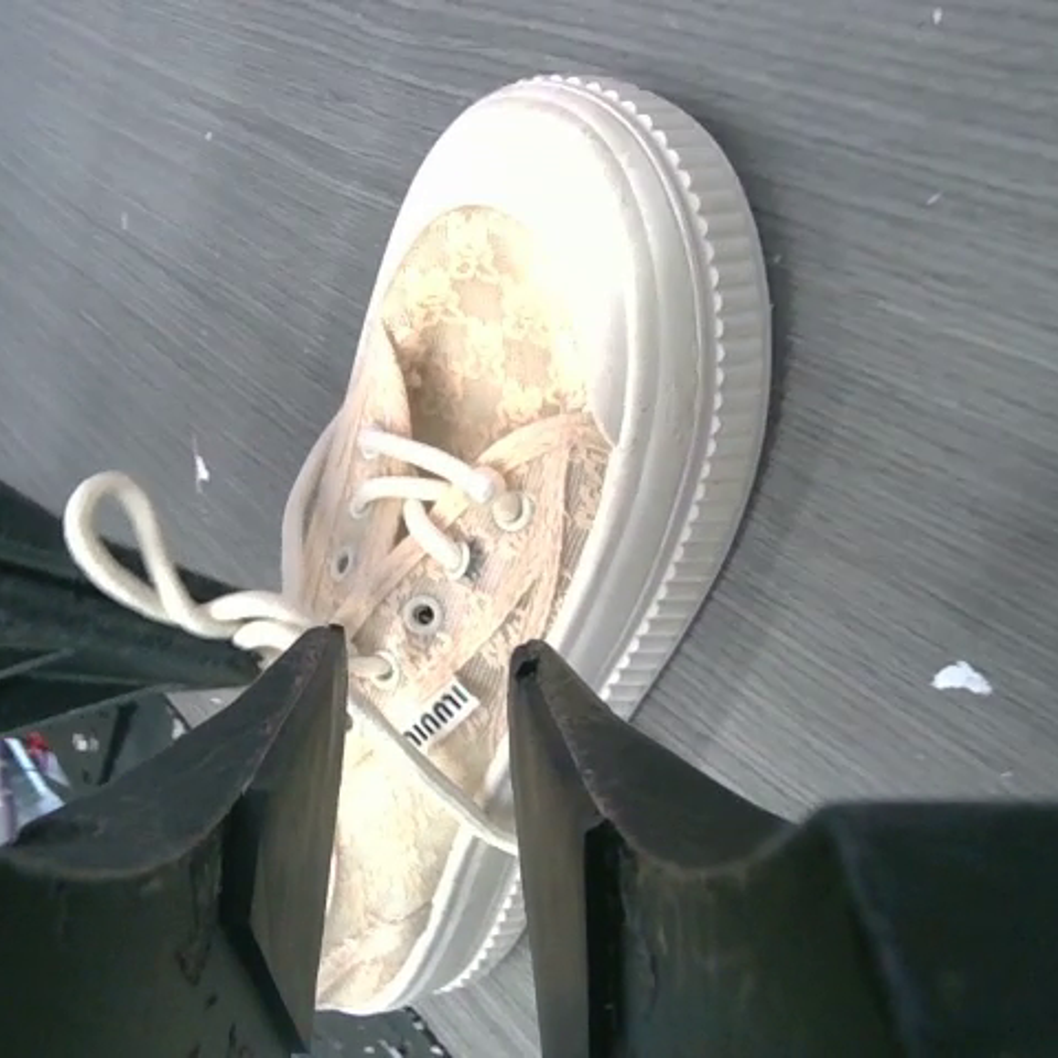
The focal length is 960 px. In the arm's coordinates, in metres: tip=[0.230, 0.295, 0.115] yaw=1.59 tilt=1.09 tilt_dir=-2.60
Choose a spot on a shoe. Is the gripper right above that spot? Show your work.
Shoe: at (527, 472)
Going straight down, the gripper lands at: (728, 619)
Gap right in the picture ≈ -0.021 m
Gap up in the picture ≈ 0.033 m
Picture right, in the arm's axes = (cos(yaw), sin(yaw)) = (cos(1.59), sin(1.59)) = (-0.019, 1.000)
Picture up, in the arm's axes = (-sin(yaw), cos(yaw)) = (-1.000, -0.019)
Move = gap right * picture right + gap up * picture up = -0.021 * (-0.019, 1.000) + 0.033 * (-1.000, -0.019) = (-0.033, -0.022) m
Target = tip + move = (0.230, 0.295) + (-0.033, -0.022) = (0.197, 0.273) m
Length of the move = sqrt((-0.033)^2 + (-0.022)^2) = 0.040 m
Lined up (within 0.02 m)? 0.040 >= 0.02, so no
